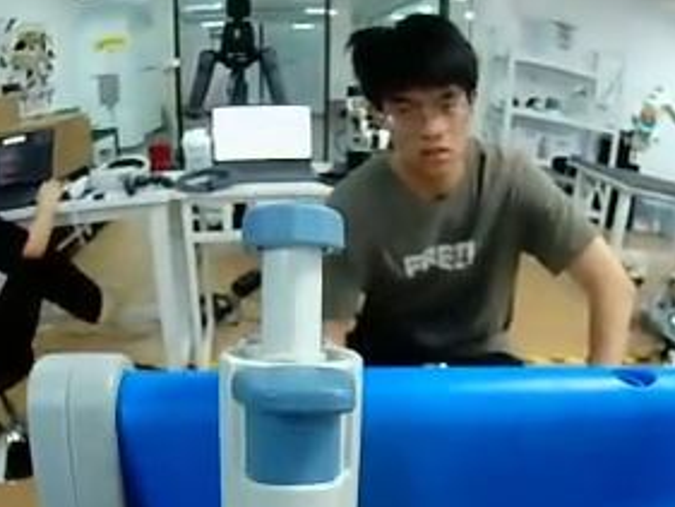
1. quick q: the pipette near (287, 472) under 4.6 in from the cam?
yes
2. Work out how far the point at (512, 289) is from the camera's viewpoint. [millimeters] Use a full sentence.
From the viewpoint of this photo, the point at (512, 289) is 1078 mm away.
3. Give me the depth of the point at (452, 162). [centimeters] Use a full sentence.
The point at (452, 162) is at a depth of 85.2 cm.
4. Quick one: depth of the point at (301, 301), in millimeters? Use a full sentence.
The distance from the camera to the point at (301, 301) is 89 mm.
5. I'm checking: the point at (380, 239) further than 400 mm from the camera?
yes
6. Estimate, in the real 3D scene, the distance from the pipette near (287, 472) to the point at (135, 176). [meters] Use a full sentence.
The estimated distance from the point at (135, 176) to the pipette near (287, 472) is 1.601 m.
